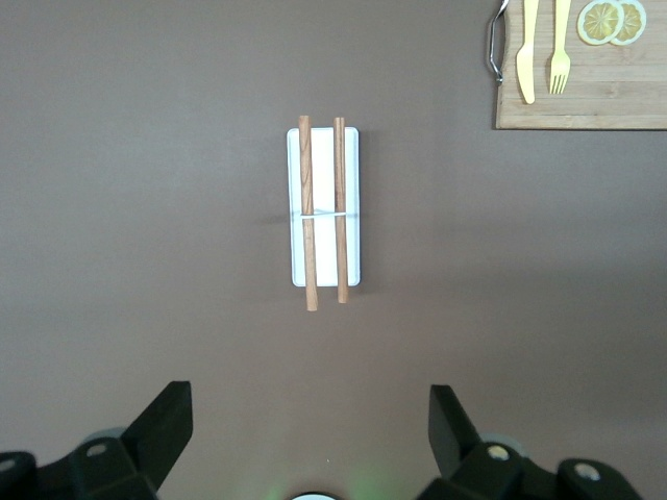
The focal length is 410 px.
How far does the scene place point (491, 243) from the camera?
0.627m

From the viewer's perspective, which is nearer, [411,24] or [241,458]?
[411,24]

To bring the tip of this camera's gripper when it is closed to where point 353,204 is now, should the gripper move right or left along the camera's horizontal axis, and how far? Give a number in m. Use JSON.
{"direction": "right", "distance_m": 0.036}

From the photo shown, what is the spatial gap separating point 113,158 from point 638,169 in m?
0.795

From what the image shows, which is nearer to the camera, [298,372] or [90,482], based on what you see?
[90,482]

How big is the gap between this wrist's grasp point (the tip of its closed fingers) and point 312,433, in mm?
580

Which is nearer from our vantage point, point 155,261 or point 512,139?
point 512,139

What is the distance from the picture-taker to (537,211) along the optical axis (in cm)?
61.7

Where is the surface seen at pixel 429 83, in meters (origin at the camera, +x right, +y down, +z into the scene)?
(0.136, -0.249, 0.586)

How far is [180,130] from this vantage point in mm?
602

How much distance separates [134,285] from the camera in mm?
646

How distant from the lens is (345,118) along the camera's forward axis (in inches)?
23.46

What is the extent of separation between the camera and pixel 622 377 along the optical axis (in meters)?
0.662

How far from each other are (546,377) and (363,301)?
332 millimetres

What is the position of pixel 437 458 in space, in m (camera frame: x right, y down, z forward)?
(0.034, 0.069, 0.136)

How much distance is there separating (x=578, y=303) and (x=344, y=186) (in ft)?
1.410

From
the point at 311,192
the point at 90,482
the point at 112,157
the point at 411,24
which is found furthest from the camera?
the point at 112,157

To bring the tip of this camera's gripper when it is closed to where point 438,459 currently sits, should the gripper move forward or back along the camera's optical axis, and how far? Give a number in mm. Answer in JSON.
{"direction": "back", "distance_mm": 29}

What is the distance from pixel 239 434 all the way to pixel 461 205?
53.1 cm

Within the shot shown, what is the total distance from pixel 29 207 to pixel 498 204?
72.7cm

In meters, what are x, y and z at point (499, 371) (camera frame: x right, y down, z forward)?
(0.269, 0.193, 0.664)

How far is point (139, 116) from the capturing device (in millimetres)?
599

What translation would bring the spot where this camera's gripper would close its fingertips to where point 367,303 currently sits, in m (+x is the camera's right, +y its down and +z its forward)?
(0.059, 0.016, 0.482)

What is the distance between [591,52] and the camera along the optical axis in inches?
22.22

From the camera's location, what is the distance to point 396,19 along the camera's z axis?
22.49 inches

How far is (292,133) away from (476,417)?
55.0cm

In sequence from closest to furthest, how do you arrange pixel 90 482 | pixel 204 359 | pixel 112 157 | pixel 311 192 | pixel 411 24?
1. pixel 90 482
2. pixel 311 192
3. pixel 411 24
4. pixel 112 157
5. pixel 204 359
